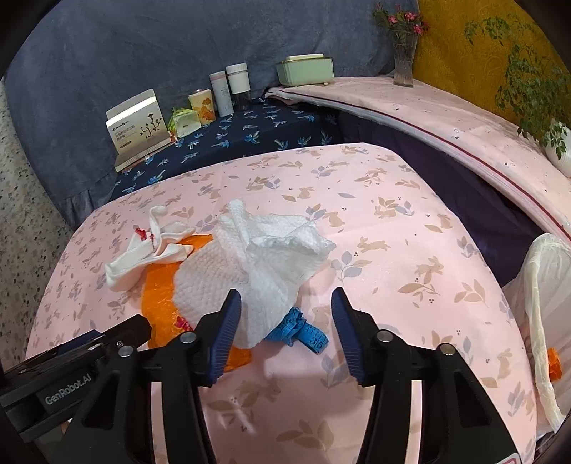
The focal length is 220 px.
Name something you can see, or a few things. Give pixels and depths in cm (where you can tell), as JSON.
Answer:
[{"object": "white liner", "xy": [542, 286]}, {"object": "flower vase", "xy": [403, 46]}, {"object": "card box", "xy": [137, 125], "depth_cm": 57.8}, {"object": "long pink-covered ledge", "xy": [446, 114], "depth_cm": 37.6}, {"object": "green case", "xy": [305, 70], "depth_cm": 60.6}, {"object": "potted plant", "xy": [535, 71]}]

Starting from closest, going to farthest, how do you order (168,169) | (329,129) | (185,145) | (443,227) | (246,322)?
(246,322), (443,227), (168,169), (185,145), (329,129)

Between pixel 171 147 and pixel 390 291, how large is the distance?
693 millimetres

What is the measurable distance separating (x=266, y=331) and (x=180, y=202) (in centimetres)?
24.3

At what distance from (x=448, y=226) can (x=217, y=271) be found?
0.718 ft

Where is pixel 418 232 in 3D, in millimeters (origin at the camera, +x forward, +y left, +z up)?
(188, -128, 7)

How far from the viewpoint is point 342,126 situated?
0.636 m

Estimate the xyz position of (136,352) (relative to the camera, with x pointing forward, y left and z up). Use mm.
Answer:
(62, 57, -43)

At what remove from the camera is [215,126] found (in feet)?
2.132

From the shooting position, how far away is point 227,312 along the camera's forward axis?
94 mm

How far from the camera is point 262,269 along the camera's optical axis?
0.132 m

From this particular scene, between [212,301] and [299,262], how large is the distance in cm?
5.9

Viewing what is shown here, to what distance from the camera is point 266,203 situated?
25.3 cm

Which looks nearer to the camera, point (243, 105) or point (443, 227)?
point (443, 227)

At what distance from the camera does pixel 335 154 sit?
1.042 feet

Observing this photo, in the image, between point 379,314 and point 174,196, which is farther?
point 174,196

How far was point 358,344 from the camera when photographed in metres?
0.074

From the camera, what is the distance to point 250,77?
2.290 feet
